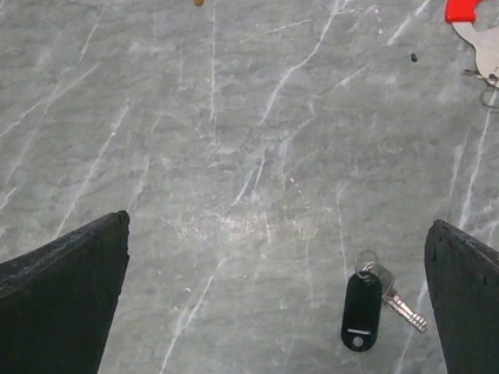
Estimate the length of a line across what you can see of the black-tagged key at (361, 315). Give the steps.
Actual span ≈ 4.8 cm
Opposite edges: (357, 351), (366, 273)
Apparent span = √((366 − 357)² + (351 − 273)²) = 79 px
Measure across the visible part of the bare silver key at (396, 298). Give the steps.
Actual span ≈ 5.2 cm
Opposite edges: (370, 262), (420, 332)
Apparent span = √((420 − 370)² + (332 − 262)²) = 86 px
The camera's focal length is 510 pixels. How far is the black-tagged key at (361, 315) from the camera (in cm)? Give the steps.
Depth = focal length × actual span ÷ apparent span = 510 × 4.8 ÷ 79 = 31.0 cm
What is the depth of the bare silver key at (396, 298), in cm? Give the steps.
Depth = focal length × actual span ÷ apparent span = 510 × 5.2 ÷ 86 = 30.8 cm
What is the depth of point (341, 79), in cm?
34.8
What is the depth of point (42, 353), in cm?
9.9
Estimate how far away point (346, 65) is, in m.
0.350
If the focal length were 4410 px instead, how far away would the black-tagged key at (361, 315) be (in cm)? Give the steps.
Depth = focal length × actual span ÷ apparent span = 4410 × 4.8 ÷ 79 = 267.9 cm
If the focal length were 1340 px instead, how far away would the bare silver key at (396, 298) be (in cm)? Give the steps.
Depth = focal length × actual span ÷ apparent span = 1340 × 5.2 ÷ 86 = 81.0 cm
